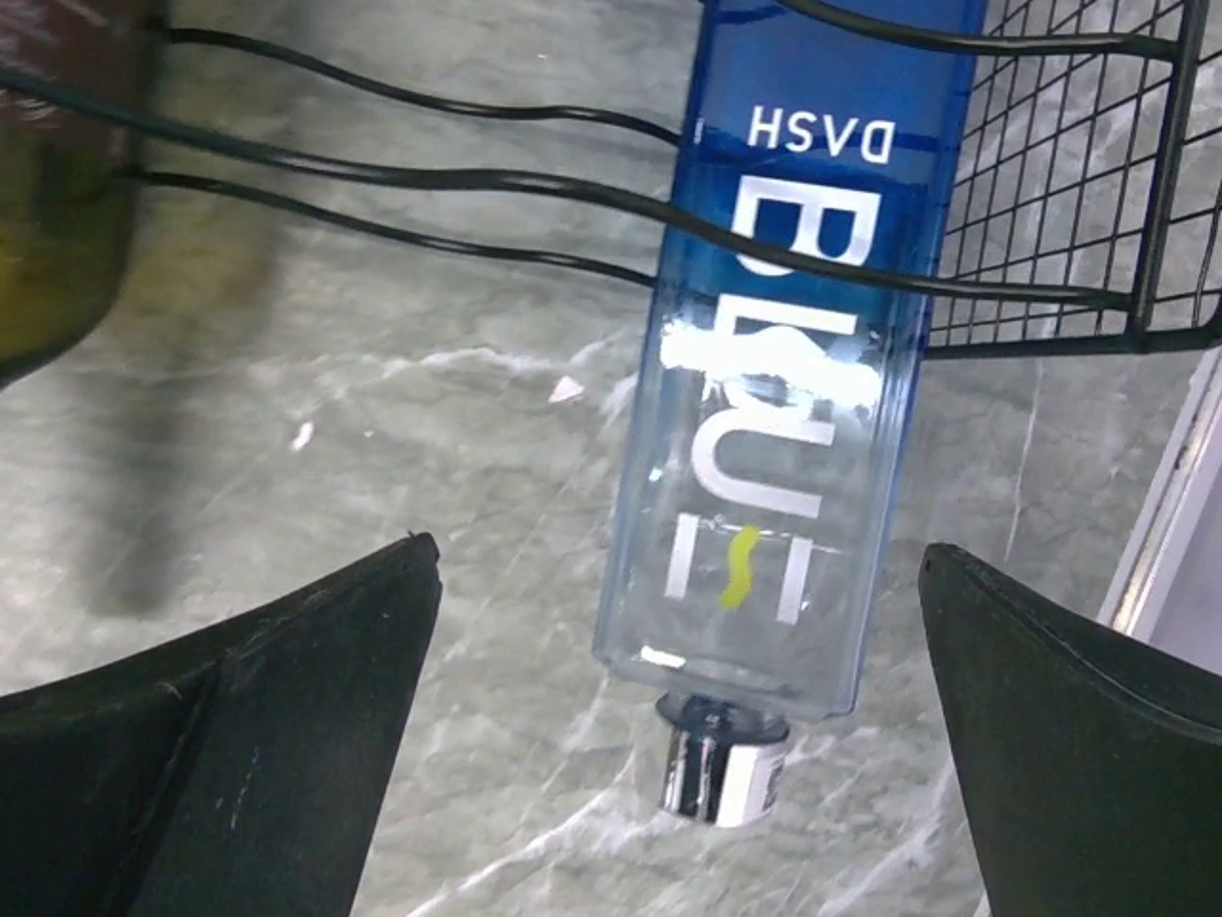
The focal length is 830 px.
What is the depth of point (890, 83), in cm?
17.0
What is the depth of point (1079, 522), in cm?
28.0
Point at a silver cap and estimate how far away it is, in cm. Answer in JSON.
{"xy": [728, 740], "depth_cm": 19.7}
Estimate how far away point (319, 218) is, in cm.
21.7
